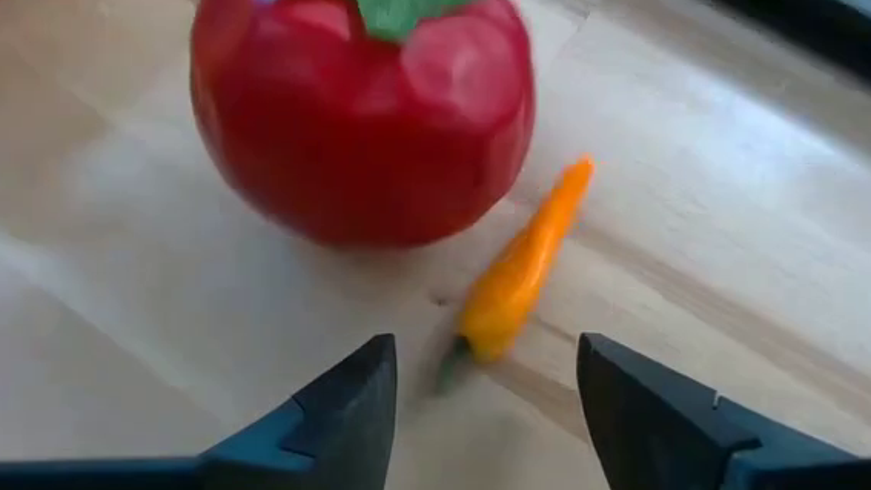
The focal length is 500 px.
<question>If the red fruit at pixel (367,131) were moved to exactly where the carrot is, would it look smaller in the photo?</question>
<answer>yes</answer>
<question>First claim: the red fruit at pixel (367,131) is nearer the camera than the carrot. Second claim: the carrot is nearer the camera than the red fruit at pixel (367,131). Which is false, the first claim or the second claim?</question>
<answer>the second claim</answer>
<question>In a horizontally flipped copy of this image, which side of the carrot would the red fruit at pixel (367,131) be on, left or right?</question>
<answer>right</answer>
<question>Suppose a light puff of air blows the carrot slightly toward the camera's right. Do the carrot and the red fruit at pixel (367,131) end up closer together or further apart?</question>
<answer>further apart</answer>
